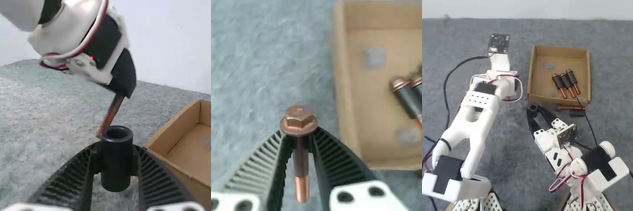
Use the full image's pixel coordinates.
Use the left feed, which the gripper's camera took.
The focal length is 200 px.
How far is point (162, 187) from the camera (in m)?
0.086
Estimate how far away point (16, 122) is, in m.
0.304
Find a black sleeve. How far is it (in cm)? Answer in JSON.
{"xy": [116, 167], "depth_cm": 10.9}
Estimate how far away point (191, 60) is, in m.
0.421
